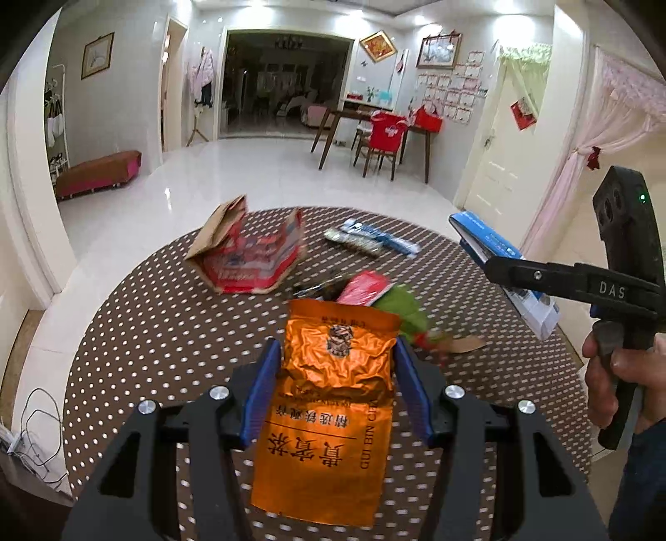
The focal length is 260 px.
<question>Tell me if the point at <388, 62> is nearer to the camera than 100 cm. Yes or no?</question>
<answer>No.</answer>
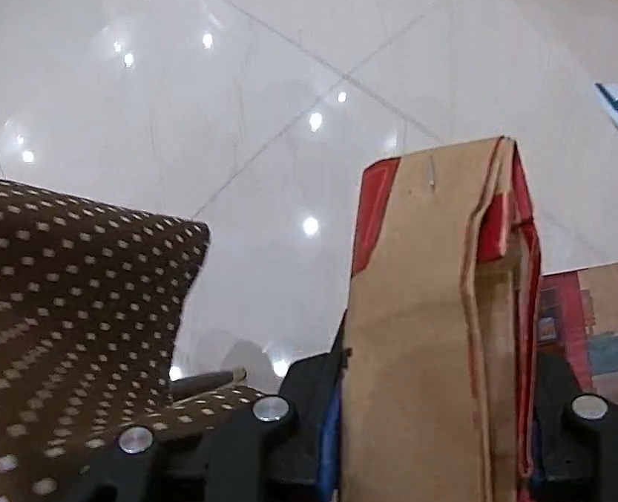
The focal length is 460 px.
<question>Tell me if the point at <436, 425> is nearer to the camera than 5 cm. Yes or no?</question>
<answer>No.</answer>
